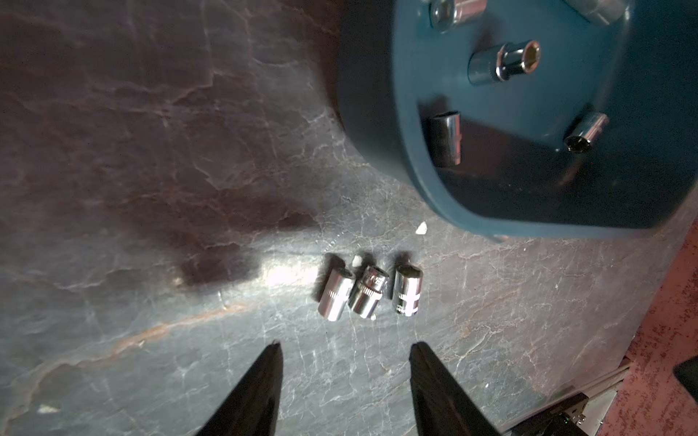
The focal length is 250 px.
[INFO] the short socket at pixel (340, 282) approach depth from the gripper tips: 3.8 centimetres
